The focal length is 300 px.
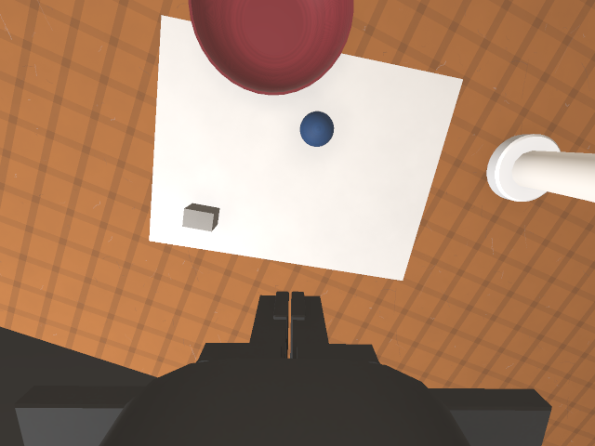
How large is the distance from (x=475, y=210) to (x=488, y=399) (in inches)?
16.77

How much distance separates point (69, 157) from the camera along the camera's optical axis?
395mm

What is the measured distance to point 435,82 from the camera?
382mm

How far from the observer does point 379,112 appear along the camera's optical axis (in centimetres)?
39.1

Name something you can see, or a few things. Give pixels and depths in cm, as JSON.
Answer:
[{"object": "ball", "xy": [316, 128], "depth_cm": 35.3}, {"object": "block", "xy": [201, 216], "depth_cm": 38.6}, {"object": "bowl", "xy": [271, 40], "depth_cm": 36.1}]

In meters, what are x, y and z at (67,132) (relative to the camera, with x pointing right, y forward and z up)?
(-0.299, 0.387, 0.118)

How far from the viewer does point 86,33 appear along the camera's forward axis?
35.8 centimetres

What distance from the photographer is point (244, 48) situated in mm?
362

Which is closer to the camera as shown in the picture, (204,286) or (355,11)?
(355,11)

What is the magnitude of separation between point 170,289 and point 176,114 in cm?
25.2

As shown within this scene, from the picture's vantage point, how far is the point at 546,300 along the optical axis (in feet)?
1.55

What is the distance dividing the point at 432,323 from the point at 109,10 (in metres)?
0.62

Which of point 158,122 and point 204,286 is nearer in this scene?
point 158,122

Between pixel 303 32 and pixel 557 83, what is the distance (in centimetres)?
33.5

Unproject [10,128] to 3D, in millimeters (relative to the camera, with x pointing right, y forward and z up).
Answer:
(-370, 384, 122)

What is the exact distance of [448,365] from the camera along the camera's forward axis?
0.50 meters

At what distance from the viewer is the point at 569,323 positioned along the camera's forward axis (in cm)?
48.6

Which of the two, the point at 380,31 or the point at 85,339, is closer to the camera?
the point at 380,31
